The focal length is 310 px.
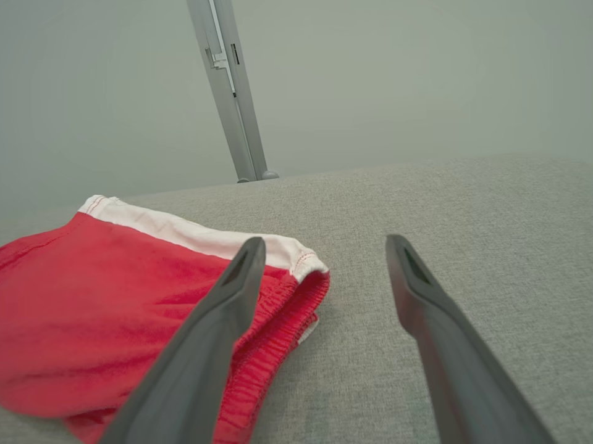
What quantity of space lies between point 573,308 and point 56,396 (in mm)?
300

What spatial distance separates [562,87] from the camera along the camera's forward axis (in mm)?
580

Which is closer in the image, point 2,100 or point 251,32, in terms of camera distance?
point 251,32

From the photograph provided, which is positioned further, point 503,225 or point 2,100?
point 2,100

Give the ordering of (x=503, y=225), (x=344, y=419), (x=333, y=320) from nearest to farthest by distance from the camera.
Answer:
(x=344, y=419)
(x=333, y=320)
(x=503, y=225)

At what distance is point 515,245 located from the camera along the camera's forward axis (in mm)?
218

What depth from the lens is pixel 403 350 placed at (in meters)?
0.166

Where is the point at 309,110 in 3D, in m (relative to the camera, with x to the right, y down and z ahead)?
(0.027, -0.231, 0.631)

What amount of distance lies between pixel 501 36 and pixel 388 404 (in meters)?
0.683

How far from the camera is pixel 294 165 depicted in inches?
27.59

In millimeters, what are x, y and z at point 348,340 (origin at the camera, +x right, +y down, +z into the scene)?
(30, 69, 175)

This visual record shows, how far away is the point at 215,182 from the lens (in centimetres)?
71.4

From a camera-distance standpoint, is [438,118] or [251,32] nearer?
[251,32]

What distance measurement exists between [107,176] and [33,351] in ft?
2.013

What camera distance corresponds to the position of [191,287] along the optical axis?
0.218 metres

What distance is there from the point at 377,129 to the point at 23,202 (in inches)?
33.63

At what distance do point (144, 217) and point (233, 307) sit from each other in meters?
0.237

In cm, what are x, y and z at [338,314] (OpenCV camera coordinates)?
(2.7, 5.8, 19.1)

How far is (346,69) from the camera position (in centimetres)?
58.5

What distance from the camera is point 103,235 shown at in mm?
290

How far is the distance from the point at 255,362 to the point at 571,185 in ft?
1.098

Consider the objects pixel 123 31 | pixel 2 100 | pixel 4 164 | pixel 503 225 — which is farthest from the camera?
pixel 4 164

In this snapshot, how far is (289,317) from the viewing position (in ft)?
0.575
